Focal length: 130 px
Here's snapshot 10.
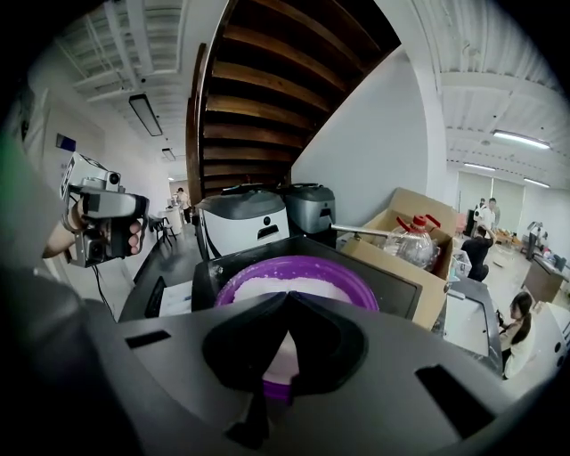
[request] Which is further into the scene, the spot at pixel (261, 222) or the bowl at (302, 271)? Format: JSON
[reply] {"result": "spot at pixel (261, 222)"}
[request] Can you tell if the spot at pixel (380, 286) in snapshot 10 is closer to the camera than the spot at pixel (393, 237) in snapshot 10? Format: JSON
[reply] {"result": true}
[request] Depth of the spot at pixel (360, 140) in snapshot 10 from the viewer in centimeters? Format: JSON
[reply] {"result_cm": 109.3}
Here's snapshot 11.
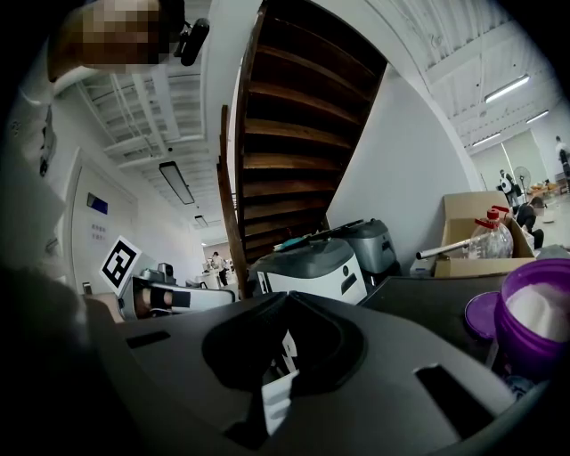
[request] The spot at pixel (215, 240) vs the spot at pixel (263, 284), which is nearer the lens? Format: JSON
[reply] {"result": "spot at pixel (263, 284)"}
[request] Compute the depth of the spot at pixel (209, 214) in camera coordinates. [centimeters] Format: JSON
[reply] {"result_cm": 415.9}
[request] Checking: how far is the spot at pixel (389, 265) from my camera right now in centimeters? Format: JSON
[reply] {"result_cm": 96.8}
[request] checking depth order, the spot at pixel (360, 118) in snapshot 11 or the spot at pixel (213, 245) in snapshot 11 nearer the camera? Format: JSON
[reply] {"result": "spot at pixel (360, 118) in snapshot 11"}
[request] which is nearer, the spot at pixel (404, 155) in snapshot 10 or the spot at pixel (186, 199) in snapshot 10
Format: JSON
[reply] {"result": "spot at pixel (404, 155) in snapshot 10"}
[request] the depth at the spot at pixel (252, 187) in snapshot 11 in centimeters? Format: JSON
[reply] {"result_cm": 123.4}
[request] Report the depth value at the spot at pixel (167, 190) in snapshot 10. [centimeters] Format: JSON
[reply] {"result_cm": 356.6}
